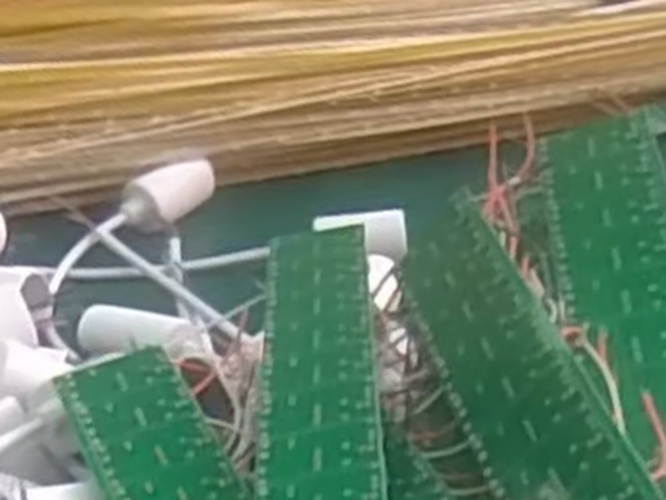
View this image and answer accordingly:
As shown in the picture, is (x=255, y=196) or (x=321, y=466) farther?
(x=255, y=196)

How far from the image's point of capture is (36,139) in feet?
2.015

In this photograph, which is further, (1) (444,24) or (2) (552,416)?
(1) (444,24)

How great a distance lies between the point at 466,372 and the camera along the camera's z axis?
356 mm

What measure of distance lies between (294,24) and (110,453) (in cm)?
49.8

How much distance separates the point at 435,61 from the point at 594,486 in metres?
0.457

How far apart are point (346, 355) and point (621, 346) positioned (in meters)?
0.081

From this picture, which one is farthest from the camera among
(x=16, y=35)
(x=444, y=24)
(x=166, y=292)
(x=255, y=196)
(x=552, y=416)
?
(x=444, y=24)

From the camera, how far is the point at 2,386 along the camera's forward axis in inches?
17.08

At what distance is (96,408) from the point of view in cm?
38.5

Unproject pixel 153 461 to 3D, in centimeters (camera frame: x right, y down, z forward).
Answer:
(-5.3, 6.3, 36.5)

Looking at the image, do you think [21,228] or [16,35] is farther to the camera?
[16,35]

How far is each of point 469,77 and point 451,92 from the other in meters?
0.016

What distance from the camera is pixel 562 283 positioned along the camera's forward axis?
0.375 m

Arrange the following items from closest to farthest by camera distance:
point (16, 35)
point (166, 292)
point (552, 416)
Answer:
point (552, 416) → point (166, 292) → point (16, 35)

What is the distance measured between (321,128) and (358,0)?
228mm

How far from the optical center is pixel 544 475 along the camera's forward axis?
306mm

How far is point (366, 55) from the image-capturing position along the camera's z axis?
0.724m

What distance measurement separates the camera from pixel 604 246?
1.250 ft

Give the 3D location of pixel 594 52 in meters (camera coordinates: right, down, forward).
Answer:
(0.156, -0.118, 0.752)

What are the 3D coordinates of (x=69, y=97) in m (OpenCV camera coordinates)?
(-0.138, -0.080, 0.651)

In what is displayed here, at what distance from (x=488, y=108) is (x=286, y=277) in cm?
30.6

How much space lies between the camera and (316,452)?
0.341 metres
